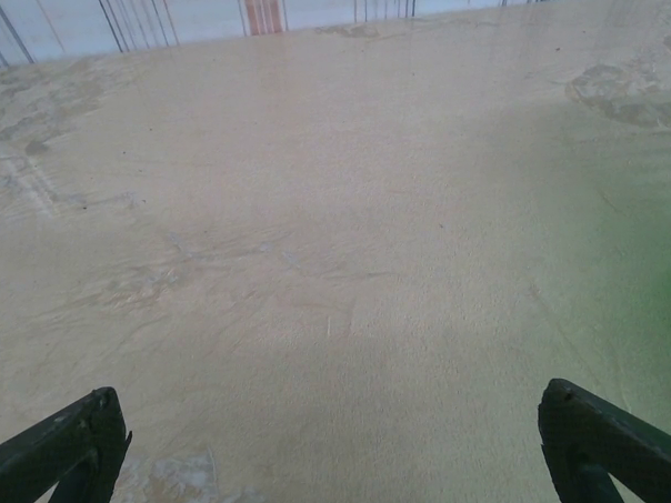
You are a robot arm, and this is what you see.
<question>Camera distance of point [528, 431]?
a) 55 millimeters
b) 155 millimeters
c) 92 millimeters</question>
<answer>b)</answer>
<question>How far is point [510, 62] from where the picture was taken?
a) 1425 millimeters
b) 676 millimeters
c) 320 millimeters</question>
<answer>c)</answer>
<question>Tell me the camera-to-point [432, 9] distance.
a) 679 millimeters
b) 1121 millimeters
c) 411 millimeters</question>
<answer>c)</answer>
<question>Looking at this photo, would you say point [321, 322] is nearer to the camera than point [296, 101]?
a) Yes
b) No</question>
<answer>a)</answer>
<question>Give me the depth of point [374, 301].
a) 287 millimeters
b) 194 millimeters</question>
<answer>b)</answer>
